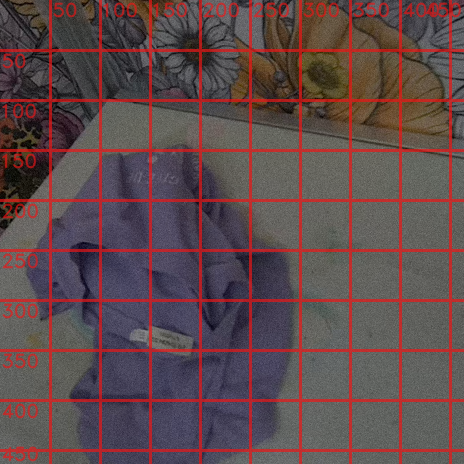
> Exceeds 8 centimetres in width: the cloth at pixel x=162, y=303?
yep
